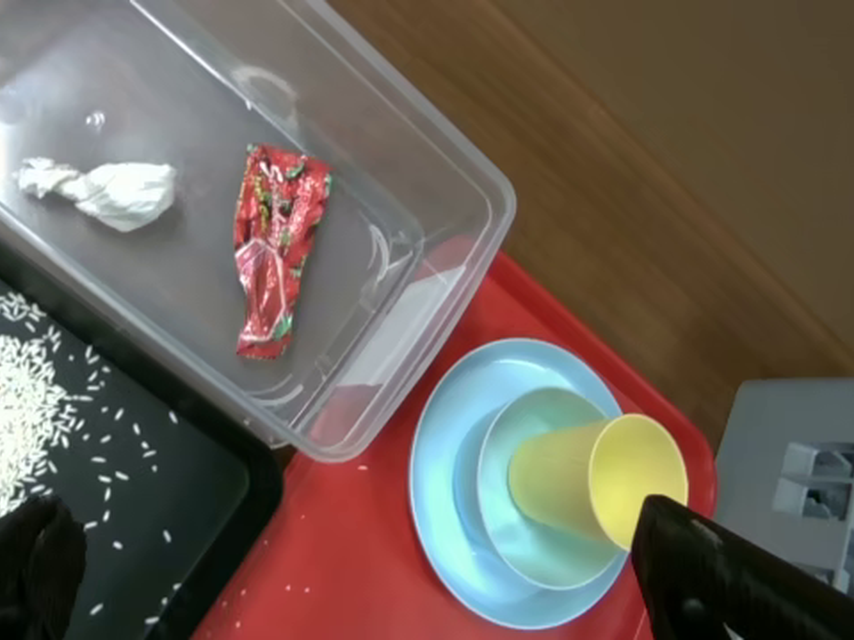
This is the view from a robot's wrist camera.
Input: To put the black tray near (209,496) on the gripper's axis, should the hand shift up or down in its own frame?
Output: To aim directly at the black tray near (209,496), the end effector must shift, in its own frame, down.
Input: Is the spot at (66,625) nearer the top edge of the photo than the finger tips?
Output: No.
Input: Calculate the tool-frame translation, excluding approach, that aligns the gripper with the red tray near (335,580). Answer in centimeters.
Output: Aligning the claw with the red tray near (335,580) in the end effector's frame takes 1.3 cm to the left and 21.2 cm down.
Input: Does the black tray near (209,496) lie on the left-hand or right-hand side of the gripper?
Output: Should be left.
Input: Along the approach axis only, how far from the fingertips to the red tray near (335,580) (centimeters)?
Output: 16.4 cm.
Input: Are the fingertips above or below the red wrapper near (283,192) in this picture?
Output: In the picture, the fingertips are below the red wrapper near (283,192).
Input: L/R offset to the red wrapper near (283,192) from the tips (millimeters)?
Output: Around 47 mm to the left.
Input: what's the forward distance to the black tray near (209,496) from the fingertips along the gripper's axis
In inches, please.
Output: 6.8 in.
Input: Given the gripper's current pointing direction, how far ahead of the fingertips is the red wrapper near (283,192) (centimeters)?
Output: 28.9 cm ahead.
